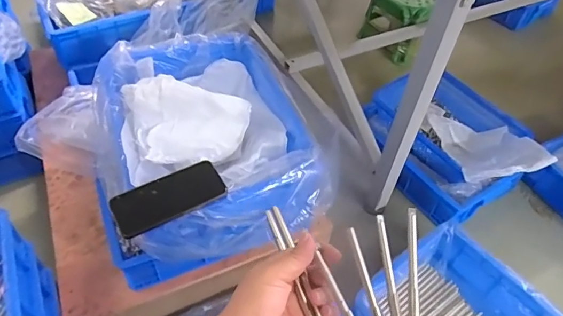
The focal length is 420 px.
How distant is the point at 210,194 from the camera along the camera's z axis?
2.075 feet

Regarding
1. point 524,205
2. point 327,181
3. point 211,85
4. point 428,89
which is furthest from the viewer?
point 524,205

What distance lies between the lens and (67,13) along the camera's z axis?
3.485 feet

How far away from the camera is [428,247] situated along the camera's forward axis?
0.922 metres

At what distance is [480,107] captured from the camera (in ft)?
3.914

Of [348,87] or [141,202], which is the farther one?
[348,87]

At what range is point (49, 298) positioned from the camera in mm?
788

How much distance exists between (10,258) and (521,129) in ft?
3.768

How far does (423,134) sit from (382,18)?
2.123 feet

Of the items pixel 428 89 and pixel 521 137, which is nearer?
pixel 428 89

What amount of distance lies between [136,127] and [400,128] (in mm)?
516

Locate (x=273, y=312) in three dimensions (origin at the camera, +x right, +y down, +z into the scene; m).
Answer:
(-0.007, 0.131, 0.355)

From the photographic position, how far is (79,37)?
3.406ft

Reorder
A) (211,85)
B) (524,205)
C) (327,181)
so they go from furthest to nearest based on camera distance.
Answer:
1. (524,205)
2. (211,85)
3. (327,181)

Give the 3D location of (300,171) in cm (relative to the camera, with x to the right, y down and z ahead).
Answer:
(3.0, 2.2, 67.1)

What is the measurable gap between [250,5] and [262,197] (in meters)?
0.653

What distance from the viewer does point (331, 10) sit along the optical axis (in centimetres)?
212.5

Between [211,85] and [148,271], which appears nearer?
[148,271]

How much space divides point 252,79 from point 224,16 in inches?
13.60

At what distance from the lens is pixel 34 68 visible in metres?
1.203

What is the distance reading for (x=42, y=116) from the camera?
0.887m

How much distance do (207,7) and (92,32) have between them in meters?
0.294

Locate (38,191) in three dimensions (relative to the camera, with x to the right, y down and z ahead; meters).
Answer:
(-0.624, 0.086, 1.075)
